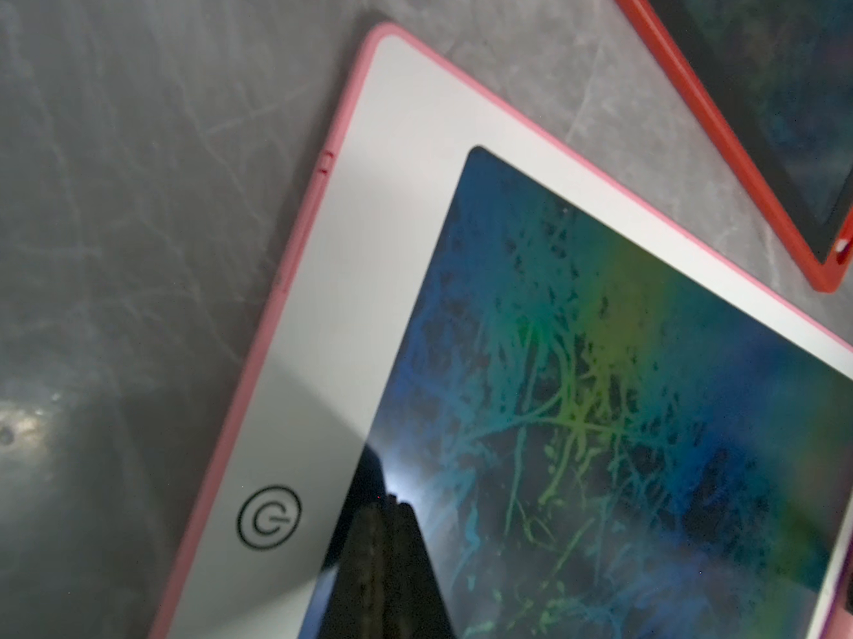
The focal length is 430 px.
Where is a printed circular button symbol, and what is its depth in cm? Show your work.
Pixel: (268, 520)
Endpoints: (249, 497), (288, 537)
Apparent size = √((288 - 249)² + (537 - 497)²) = 56 px
Real size ≈ 1.1 cm
Distance from the camera = focal length · real size / apparent size = 430 · 1.1 / 56 = 8.4 cm
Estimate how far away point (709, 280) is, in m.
0.126
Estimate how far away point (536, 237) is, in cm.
10.1
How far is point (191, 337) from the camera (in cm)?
7.9
